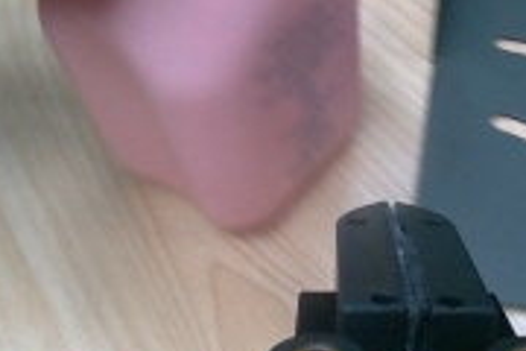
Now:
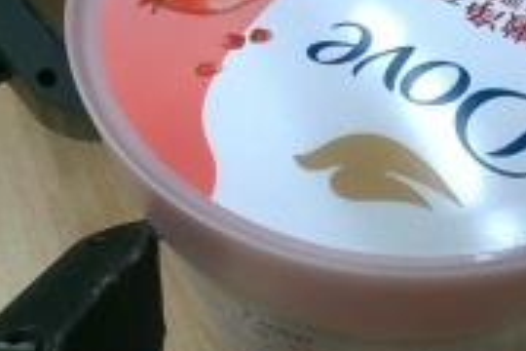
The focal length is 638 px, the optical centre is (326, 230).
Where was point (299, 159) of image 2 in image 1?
out of view
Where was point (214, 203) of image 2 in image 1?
out of view
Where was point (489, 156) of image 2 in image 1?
out of view
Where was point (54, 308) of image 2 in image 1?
on the gripper
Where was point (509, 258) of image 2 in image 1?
out of view
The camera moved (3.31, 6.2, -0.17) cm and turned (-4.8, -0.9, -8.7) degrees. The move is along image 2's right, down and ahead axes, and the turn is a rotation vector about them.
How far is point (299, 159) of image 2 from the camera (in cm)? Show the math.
In image 1: out of view, so can't triangulate
Depth ≈ 6.9 cm
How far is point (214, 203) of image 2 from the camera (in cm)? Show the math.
In image 1: out of view, so can't triangulate
Depth ≈ 6.7 cm
